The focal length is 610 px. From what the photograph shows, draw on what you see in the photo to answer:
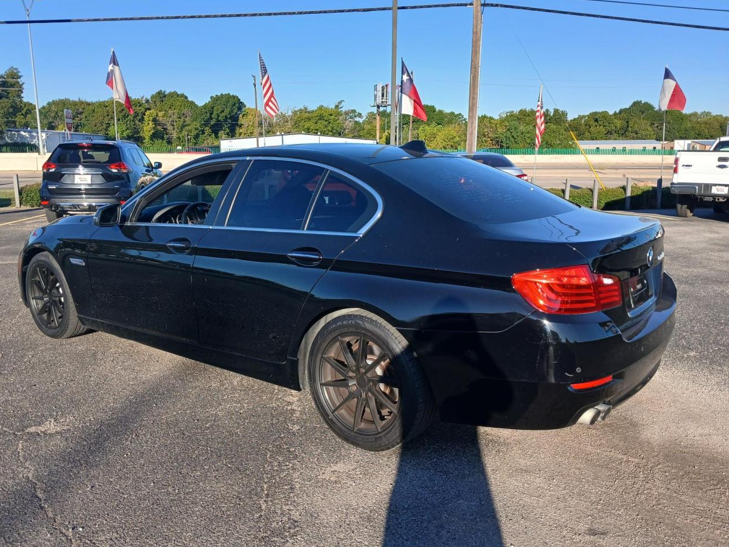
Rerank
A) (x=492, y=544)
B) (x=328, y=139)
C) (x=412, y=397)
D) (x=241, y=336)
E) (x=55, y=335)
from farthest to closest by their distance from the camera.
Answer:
(x=328, y=139)
(x=55, y=335)
(x=241, y=336)
(x=412, y=397)
(x=492, y=544)

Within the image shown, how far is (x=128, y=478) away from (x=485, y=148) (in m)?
74.3

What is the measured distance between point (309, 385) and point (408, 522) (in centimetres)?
105

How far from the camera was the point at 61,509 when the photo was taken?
2.78 meters

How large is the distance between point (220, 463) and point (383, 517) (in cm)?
96

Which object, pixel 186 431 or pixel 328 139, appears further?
pixel 328 139

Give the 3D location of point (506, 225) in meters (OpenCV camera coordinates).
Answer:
(0.72, -0.24, 3.14)

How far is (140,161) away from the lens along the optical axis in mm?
12904

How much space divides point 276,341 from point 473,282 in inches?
50.5

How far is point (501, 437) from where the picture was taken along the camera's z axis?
3.56 meters

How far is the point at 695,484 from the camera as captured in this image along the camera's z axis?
3.04 m

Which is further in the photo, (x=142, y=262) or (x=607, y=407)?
(x=142, y=262)

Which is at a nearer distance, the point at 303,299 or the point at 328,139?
the point at 303,299

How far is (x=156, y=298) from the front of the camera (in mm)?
4160

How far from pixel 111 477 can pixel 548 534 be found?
210 centimetres

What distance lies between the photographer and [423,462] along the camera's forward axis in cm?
324

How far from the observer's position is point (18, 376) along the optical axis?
441 centimetres

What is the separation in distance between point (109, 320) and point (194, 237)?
3.79 feet

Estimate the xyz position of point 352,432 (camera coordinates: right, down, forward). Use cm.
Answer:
(-7, 87, 335)

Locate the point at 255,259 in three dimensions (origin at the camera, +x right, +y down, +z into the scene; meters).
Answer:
(-0.65, -0.08, 3.63)

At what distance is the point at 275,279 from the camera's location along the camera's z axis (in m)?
3.52

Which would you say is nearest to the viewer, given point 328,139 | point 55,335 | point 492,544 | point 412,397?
point 492,544

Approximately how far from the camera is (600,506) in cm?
285
